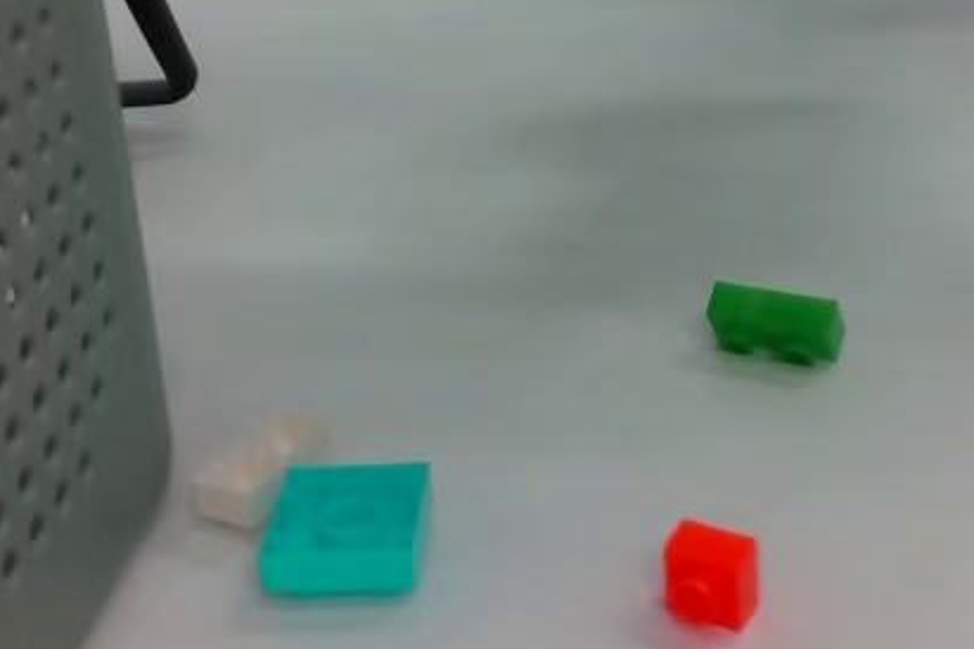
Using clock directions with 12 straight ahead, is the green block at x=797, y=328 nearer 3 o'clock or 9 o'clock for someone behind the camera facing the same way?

3 o'clock

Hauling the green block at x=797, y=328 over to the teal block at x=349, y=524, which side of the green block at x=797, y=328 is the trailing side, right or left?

right

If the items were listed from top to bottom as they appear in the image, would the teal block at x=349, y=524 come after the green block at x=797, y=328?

yes

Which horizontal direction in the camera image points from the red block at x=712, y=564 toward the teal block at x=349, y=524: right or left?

left

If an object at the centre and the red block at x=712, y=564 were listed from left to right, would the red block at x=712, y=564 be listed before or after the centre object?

after

